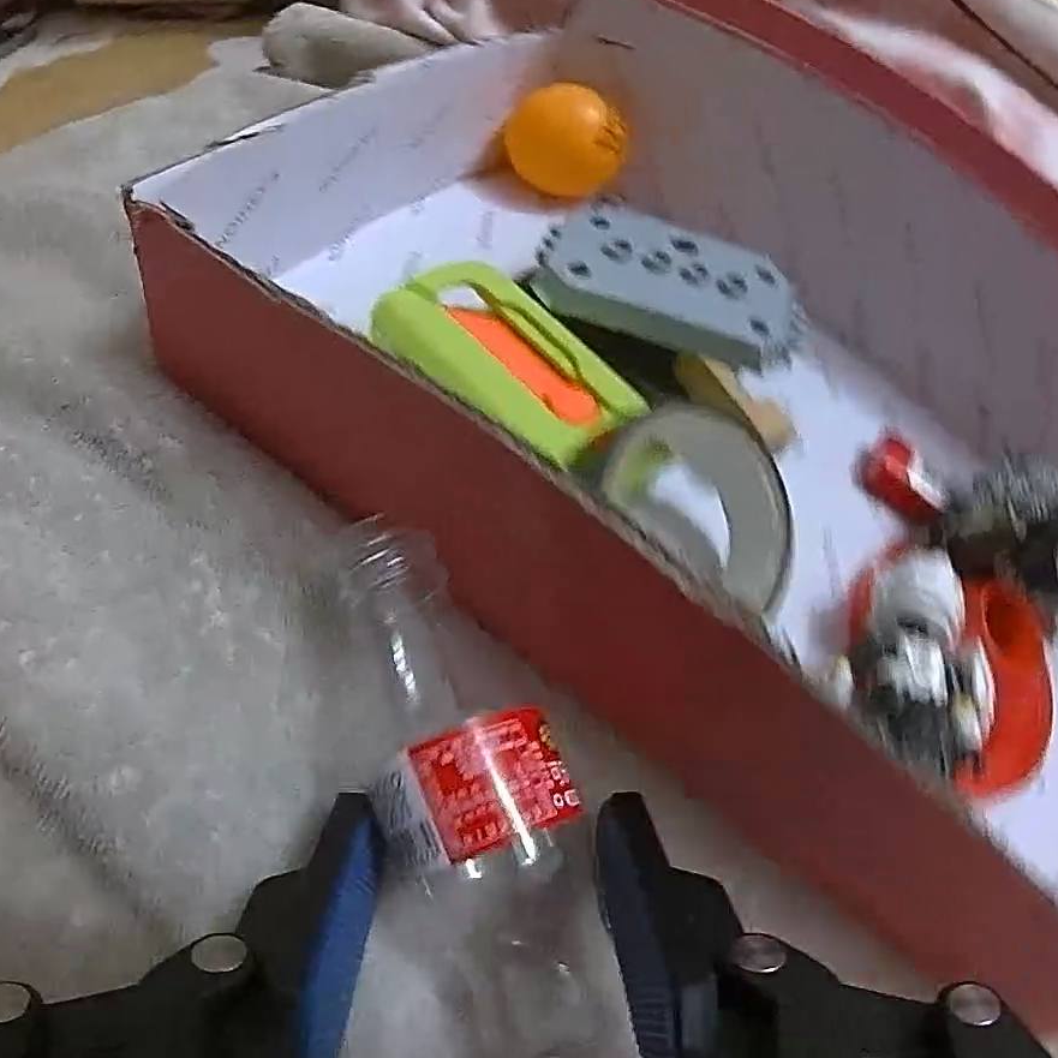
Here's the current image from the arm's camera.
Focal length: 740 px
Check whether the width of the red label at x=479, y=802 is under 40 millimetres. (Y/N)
Y
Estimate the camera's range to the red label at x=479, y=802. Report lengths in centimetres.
It's about 10.3 centimetres away.
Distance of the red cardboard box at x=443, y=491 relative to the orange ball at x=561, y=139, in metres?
About 0.148 metres.
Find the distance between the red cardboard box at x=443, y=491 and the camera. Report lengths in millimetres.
Depth: 117 millimetres.
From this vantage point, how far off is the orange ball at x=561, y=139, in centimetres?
Around 18.9 centimetres.
